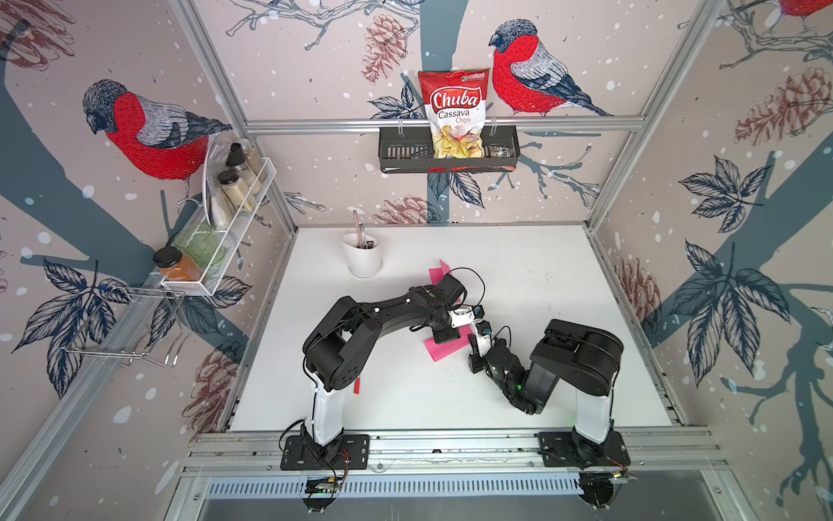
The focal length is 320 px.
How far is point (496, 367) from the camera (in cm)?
71.0
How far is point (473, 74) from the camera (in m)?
0.806
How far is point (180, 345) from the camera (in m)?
0.638
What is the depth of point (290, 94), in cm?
89.9
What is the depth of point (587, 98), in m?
0.930
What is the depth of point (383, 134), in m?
0.946
